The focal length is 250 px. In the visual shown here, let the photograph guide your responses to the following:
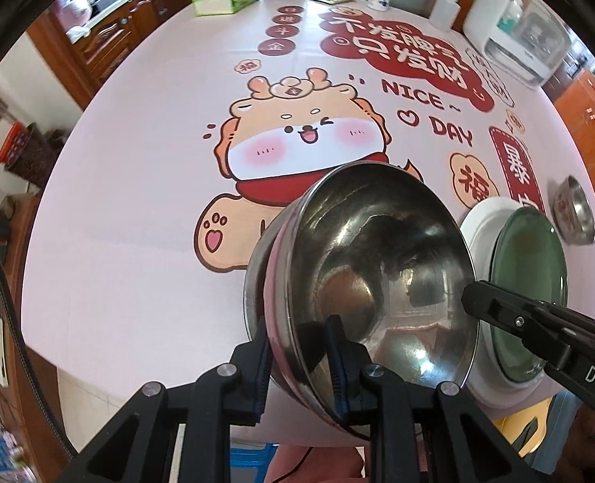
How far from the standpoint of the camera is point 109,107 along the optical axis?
254mm

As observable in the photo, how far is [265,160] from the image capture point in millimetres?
223

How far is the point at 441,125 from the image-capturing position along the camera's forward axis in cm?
25.6

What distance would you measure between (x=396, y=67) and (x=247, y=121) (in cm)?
25.1

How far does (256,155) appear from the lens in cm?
22.5

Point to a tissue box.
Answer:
(225, 1)

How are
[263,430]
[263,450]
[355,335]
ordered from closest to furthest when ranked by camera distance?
1. [355,335]
2. [263,430]
3. [263,450]

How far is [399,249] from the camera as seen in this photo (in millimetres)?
139

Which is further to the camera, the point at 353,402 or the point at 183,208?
the point at 183,208

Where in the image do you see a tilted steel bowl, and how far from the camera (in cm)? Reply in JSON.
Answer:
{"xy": [383, 270], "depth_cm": 14.1}

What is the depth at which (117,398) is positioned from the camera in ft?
0.498

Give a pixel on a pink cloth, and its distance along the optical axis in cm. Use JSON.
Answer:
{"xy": [135, 188], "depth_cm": 21.2}

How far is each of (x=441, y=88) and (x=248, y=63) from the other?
0.286 m

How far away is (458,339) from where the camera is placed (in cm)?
12.0

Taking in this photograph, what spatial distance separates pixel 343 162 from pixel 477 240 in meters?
0.150

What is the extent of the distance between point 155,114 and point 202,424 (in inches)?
12.69

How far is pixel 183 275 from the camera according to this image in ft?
0.622

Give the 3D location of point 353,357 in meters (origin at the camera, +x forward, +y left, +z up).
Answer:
(0.081, -0.021, -0.042)

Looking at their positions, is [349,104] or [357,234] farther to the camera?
[349,104]

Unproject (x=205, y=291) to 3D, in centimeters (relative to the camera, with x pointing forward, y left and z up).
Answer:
(18.6, 7.4, -3.9)

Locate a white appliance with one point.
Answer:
(520, 39)
